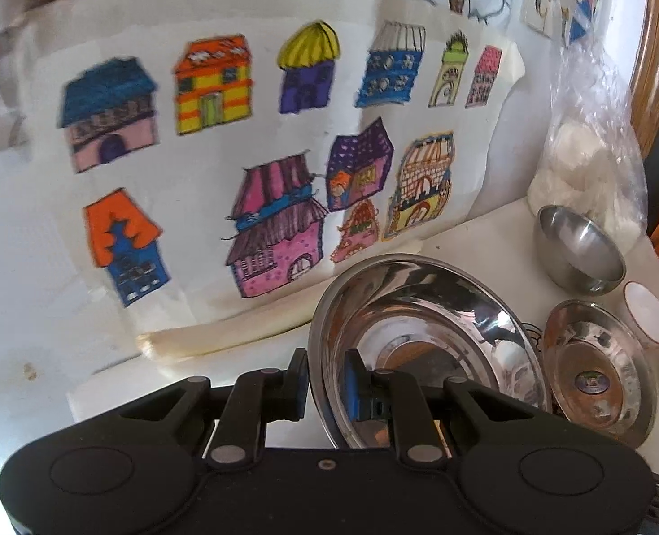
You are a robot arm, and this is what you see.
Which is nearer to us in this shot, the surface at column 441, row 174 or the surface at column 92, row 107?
the surface at column 92, row 107

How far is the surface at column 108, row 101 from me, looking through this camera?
roughly 4.4 inches

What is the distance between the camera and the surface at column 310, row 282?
roughly 11.0 inches

